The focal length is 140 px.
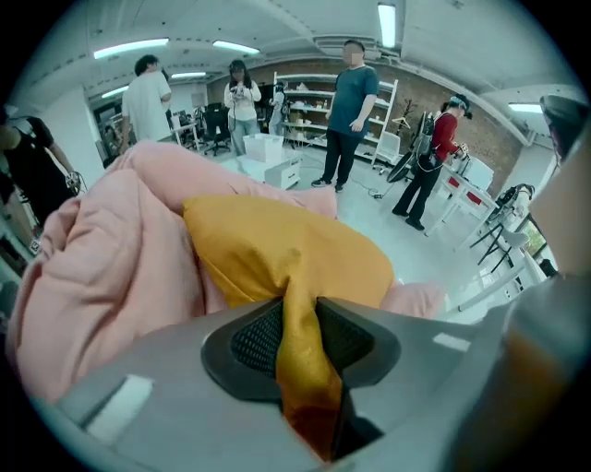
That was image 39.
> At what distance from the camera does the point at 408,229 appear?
1.43 m
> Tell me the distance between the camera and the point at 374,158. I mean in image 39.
2.80 m
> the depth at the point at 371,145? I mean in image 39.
3.07 m
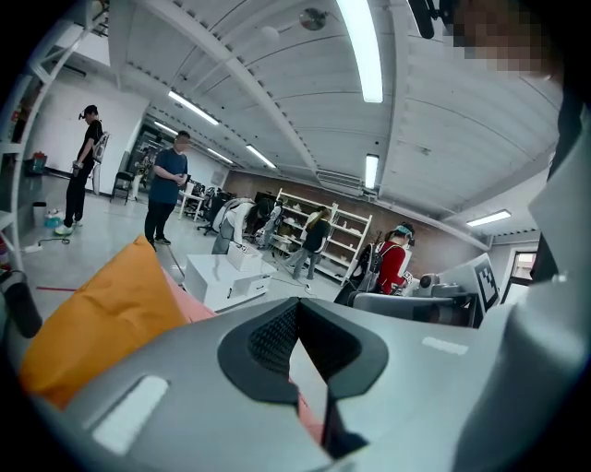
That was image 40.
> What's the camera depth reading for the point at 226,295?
1.21 m
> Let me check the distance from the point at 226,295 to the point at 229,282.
0.16 m
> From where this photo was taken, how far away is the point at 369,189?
3.50 m
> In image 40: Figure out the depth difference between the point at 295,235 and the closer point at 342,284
0.92 m
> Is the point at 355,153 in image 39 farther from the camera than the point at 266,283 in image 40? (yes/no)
Yes
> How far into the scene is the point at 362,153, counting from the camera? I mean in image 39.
3.01 m
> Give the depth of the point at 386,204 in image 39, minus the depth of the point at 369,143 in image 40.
-0.30 m
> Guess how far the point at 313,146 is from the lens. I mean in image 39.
3.45 m
